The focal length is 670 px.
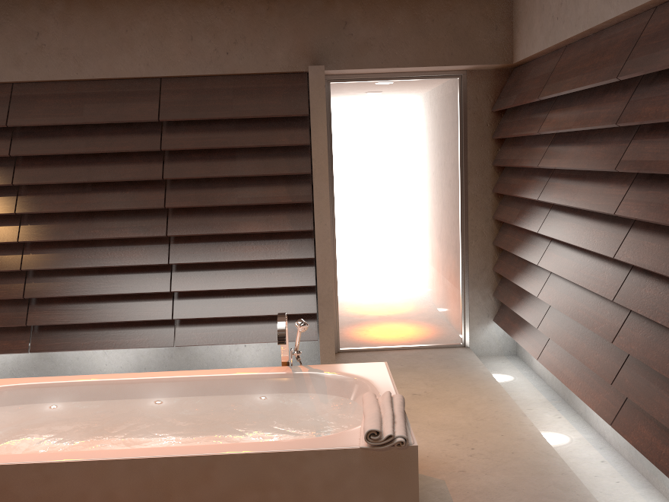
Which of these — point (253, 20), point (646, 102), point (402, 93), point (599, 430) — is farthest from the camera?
point (402, 93)

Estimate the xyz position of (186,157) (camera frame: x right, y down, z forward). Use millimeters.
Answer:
(-985, -620, 4476)

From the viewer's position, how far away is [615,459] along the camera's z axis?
10.8ft

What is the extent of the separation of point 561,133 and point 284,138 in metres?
1.73

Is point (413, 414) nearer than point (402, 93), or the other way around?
point (413, 414)

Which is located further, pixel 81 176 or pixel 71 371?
pixel 71 371

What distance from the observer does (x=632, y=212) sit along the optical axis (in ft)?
9.01

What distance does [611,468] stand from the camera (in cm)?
321

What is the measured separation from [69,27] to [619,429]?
13.0ft

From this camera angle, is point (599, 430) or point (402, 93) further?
point (402, 93)

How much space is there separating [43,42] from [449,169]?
2.86 metres

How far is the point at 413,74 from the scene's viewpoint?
471cm

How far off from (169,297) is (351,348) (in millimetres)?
1379

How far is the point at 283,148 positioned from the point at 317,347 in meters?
1.42

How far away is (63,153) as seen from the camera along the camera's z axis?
4379 mm

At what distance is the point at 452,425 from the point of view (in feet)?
11.8

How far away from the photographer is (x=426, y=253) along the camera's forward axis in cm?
492

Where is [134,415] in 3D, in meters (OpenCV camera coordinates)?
(-0.82, 0.67, 2.76)

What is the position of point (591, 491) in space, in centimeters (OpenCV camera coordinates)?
(113, 106, 299)

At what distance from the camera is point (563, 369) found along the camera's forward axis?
3654 millimetres

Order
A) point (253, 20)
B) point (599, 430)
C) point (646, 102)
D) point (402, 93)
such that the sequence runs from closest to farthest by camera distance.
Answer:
point (646, 102)
point (599, 430)
point (253, 20)
point (402, 93)

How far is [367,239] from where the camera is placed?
489 centimetres

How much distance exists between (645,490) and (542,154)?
1.83 m
